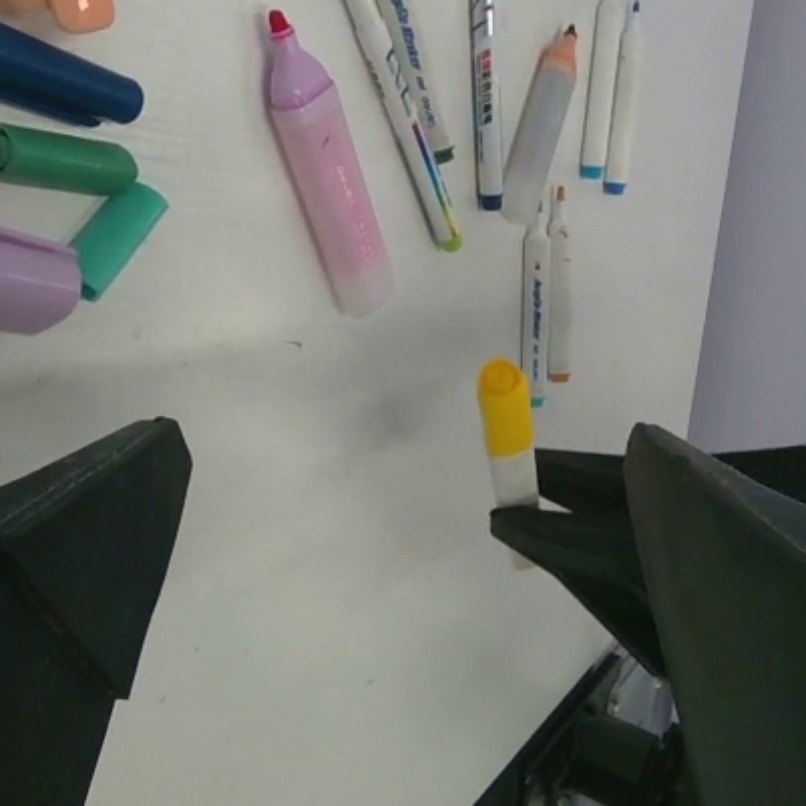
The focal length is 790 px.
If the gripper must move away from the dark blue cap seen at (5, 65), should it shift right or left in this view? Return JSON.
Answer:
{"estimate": "right"}
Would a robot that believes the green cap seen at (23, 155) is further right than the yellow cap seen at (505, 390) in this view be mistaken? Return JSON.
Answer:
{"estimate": "yes"}
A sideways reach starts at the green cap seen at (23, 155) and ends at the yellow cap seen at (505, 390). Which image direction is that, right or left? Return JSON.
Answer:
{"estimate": "right"}
